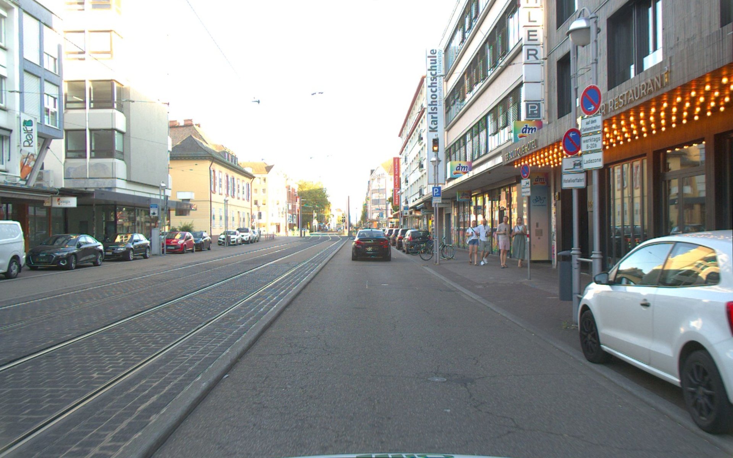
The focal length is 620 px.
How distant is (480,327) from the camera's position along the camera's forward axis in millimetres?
9707

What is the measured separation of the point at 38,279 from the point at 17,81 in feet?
41.0

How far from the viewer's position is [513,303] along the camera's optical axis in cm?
1241

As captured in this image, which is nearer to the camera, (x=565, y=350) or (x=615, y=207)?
(x=565, y=350)

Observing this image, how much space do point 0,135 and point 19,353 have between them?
84.2 feet

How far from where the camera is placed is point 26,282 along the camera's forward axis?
20838mm

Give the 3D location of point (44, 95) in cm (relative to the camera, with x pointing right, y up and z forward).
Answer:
(-1705, 642, 3207)

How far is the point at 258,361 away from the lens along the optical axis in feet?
23.4

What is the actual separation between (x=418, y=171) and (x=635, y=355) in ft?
214

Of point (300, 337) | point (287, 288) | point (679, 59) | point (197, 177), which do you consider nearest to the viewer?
point (300, 337)

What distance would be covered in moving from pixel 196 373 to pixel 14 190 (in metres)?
24.5

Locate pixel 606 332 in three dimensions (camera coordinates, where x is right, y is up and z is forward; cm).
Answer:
(254, -111, 669)

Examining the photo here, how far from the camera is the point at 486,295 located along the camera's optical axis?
560 inches

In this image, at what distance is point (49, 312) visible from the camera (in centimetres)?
1102

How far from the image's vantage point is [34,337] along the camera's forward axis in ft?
27.5

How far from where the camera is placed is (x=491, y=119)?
3124 centimetres

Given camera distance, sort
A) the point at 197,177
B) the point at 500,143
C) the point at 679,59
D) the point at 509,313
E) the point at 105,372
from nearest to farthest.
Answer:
1. the point at 105,372
2. the point at 679,59
3. the point at 509,313
4. the point at 500,143
5. the point at 197,177

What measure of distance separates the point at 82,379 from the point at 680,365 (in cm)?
552

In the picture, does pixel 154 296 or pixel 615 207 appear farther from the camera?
pixel 615 207

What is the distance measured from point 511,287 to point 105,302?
949 cm

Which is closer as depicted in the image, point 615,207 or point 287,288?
point 287,288

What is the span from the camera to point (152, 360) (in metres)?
6.99

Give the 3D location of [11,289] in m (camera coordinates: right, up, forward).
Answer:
(-10.52, -1.77, 17.96)
